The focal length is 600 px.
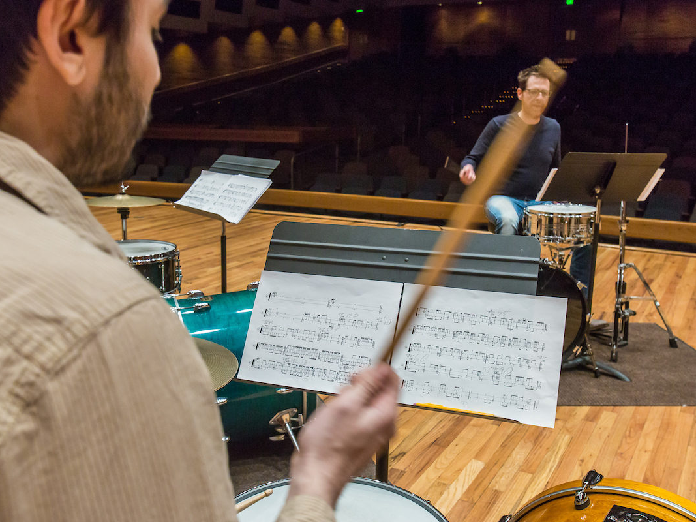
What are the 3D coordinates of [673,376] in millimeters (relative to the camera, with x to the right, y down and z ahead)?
(1537, 547, 2897)

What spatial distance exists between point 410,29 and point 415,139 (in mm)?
2533

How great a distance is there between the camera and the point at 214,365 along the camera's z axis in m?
1.60

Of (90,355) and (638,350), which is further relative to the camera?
(638,350)

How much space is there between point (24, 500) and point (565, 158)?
107 inches

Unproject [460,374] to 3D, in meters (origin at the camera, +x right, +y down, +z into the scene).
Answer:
(0.23, 0.23, 1.23)

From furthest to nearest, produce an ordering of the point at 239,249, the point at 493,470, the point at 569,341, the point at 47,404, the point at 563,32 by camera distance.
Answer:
1. the point at 563,32
2. the point at 239,249
3. the point at 569,341
4. the point at 493,470
5. the point at 47,404

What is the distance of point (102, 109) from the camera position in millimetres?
483

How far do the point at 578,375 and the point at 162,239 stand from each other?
4.05m

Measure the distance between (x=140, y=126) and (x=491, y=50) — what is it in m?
9.59

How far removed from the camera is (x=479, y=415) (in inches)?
47.2

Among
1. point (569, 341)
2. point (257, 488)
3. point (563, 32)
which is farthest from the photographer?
point (563, 32)

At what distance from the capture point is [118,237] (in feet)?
18.3

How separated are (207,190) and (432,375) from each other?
1835mm

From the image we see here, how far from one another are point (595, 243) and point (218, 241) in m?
3.58

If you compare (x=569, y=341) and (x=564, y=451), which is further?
(x=569, y=341)

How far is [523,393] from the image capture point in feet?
3.95

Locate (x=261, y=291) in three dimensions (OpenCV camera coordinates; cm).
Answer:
(-20, 7, 137)

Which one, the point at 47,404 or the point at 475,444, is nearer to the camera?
the point at 47,404

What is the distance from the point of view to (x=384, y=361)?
678 mm

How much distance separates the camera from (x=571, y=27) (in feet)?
28.7

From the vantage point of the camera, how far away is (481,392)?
1.22 m

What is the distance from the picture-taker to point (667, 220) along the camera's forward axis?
5.59m
